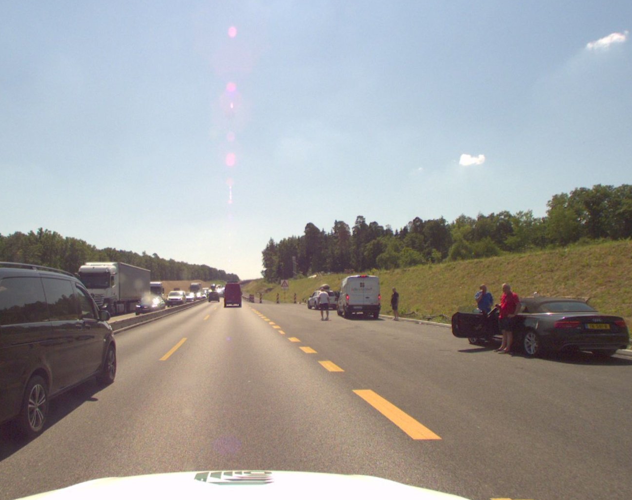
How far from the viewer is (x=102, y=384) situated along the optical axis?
23.3ft

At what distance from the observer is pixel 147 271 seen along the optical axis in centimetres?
4471

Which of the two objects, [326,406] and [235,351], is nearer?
[326,406]

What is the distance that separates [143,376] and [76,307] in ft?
8.77

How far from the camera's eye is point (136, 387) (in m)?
7.35

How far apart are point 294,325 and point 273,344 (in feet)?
27.7

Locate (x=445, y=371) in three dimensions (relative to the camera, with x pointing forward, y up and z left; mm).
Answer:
(9638, -2338, -2377)

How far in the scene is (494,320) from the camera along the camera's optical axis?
46.7 ft

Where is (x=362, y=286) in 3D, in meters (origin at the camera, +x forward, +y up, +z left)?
(28.59, -2.17, -2.41)

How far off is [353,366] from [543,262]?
17.6m

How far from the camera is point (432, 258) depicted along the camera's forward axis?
129 ft

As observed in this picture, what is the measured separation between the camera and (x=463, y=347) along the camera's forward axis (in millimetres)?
14061

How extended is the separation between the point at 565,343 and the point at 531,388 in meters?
3.98

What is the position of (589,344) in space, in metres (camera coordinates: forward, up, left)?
(11.33, -2.04, -5.65)

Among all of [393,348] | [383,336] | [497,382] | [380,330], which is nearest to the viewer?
[497,382]

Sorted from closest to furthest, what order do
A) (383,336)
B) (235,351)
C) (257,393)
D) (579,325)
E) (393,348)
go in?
(257,393) < (579,325) < (235,351) < (393,348) < (383,336)

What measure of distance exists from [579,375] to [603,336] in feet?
8.03

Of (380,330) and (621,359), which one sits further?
(380,330)

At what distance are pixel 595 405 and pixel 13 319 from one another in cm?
741

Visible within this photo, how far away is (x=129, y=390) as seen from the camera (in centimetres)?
715

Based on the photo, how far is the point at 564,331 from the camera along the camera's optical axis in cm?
1161

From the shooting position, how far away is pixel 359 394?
7.18m

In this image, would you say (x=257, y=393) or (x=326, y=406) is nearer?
(x=326, y=406)
